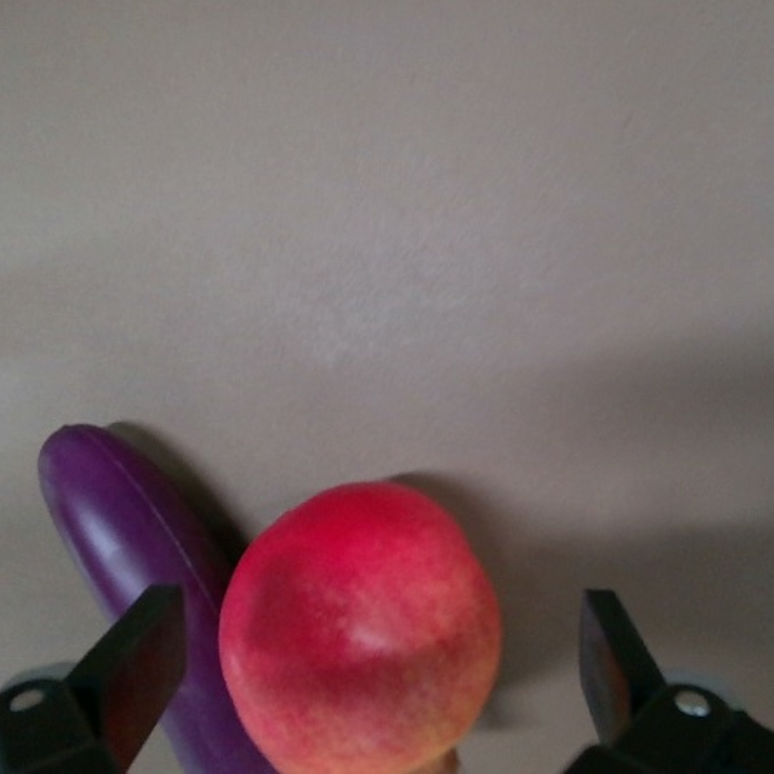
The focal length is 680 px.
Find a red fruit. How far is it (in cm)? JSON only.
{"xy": [360, 625], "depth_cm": 15.9}
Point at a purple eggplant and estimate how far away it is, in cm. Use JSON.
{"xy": [133, 534], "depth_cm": 21.5}
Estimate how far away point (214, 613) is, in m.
0.212
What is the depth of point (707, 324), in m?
0.197
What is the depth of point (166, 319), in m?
0.242
